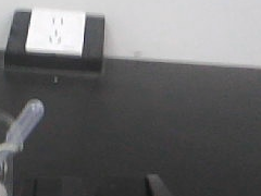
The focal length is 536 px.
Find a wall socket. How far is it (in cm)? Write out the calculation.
Location: (57, 36)
Edges: (27, 30), (84, 34)
Apparent span = sqrt((84 - 27)**2 + (34 - 30)**2) = 57 px
Physical span ~ 8.7 cm
Distance from the camera = focal length * physical span / apparent span = 536 * 8.7 / 57 = 81.8 cm
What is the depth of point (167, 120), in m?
0.652
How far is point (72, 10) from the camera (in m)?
0.862
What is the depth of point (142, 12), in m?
0.858
